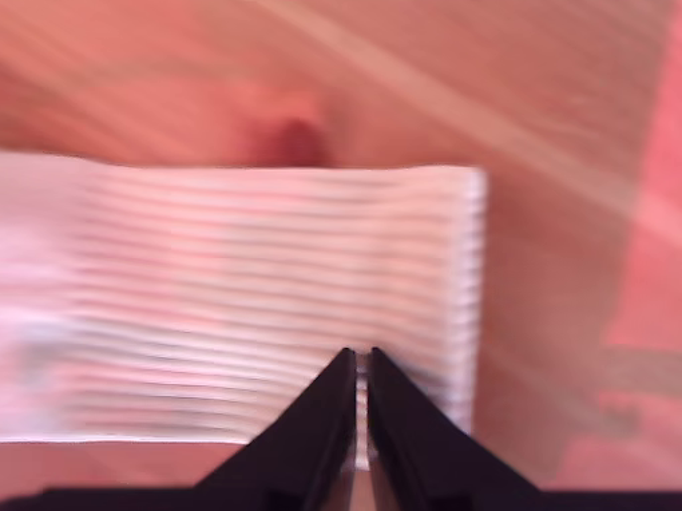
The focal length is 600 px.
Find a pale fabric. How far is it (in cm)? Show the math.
Position in the image: (103, 302)
Endpoints: (193, 440), (201, 169)
Span in the image = sqrt((201 - 193)^2 + (440 - 169)^2) = 271 px
Physical span: about 6.6 cm
Depth = focal length * physical span / span in the image = 600 * 6.6 / 271 = 14.6 cm
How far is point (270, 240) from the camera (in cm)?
13.4
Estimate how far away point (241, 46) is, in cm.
13.2
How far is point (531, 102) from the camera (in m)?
0.12
